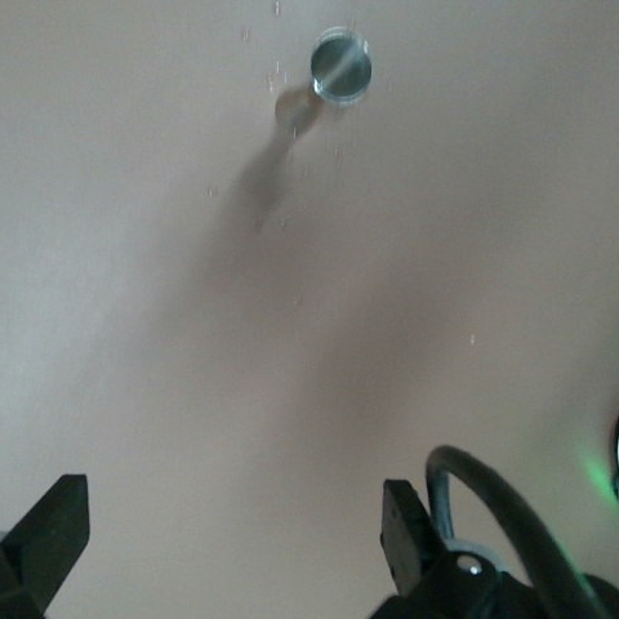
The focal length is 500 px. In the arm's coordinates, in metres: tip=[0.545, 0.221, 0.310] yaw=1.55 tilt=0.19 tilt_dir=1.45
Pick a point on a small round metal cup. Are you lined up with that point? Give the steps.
Small round metal cup: pixel (341, 67)
Going straight down, the gripper lands at: (192, 346)
Error right in the picture ≈ 0.109 m
Error up in the picture ≈ 0.219 m
Picture right, in the arm's axes = (cos(yaw), sin(yaw)) = (cos(1.55), sin(1.55)) = (0.021, 1.000)
Picture up, in the arm's axes = (-sin(yaw), cos(yaw)) = (-1.000, 0.021)
Move = error right × picture right + error up × picture up = 0.109 × (0.021, 1.000) + 0.219 × (-1.000, 0.021) = (-0.217, 0.114) m
New position = tip + move = (0.545, 0.221) + (-0.217, 0.114) = (0.328, 0.335) m
Distance to move = √((-0.217)² + 0.114²) = 0.245 m
Lined up (within 0.02 m)? 0.245 ≥ 0.02, so no
